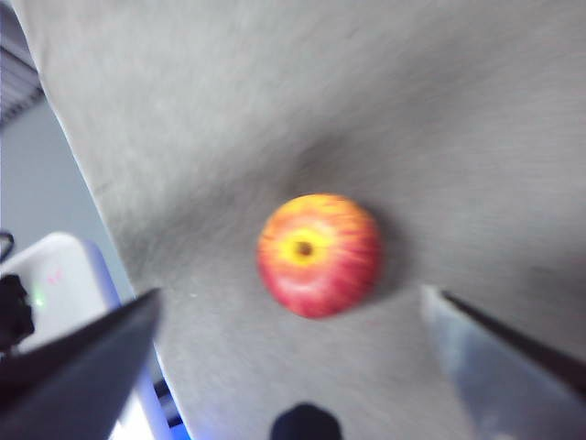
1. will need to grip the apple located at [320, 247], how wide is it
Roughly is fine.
8cm or so.
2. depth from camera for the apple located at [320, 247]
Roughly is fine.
It's 23cm away.
